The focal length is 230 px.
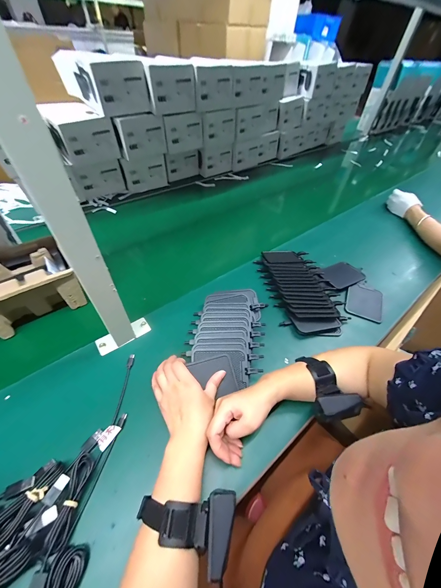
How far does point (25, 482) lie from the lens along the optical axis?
29.6cm

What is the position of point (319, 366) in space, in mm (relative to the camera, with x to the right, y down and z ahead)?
(160, 116, 368)

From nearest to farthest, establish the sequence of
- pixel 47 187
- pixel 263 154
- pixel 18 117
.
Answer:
pixel 18 117 → pixel 47 187 → pixel 263 154

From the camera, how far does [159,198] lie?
3.059 feet

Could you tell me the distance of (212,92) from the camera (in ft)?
2.58

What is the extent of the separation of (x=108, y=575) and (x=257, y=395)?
0.26 m

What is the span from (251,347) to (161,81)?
807mm

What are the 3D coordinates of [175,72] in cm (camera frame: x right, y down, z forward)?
(-13.6, -66.3, 68.6)

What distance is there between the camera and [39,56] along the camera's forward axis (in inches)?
64.44

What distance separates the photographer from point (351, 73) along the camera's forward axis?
110.8 cm

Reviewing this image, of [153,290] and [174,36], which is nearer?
[153,290]

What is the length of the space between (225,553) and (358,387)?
0.901 ft

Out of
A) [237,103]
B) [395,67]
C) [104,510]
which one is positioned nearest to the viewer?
[104,510]

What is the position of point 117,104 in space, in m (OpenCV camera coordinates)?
(-0.303, -0.561, 0.676)

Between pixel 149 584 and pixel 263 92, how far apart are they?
1316 mm

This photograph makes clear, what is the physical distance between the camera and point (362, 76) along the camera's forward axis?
1212 mm

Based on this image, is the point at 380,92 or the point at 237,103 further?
the point at 380,92

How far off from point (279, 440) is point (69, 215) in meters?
0.41

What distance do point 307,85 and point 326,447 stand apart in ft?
4.86

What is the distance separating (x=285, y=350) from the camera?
1.475ft

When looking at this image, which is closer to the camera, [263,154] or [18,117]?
[18,117]

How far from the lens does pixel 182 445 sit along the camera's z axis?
0.30 metres

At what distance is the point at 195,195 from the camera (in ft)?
3.29
